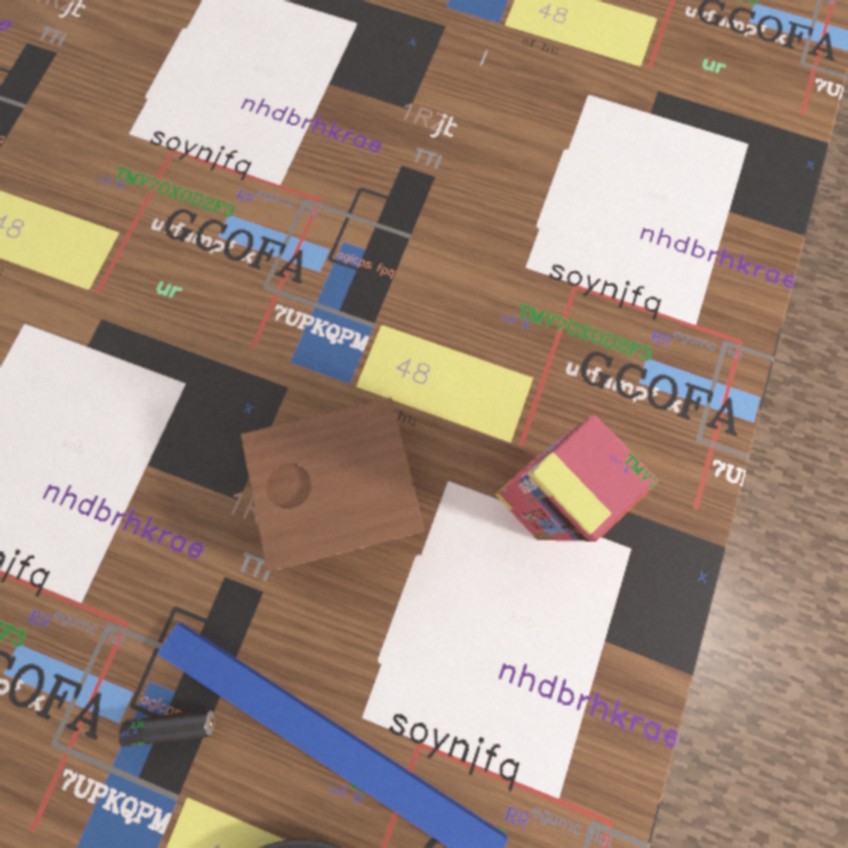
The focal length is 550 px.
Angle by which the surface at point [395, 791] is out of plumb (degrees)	90
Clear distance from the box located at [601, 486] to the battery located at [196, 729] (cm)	21.4
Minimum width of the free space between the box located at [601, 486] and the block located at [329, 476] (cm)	5.0
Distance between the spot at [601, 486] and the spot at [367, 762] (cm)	21.9
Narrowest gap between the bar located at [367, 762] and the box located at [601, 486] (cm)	15.5
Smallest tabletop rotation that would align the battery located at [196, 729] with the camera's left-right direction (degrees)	6
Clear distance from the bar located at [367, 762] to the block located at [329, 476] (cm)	6.0
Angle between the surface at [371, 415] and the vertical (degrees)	90
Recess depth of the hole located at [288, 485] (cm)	0.4
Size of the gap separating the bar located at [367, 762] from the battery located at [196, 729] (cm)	1.0
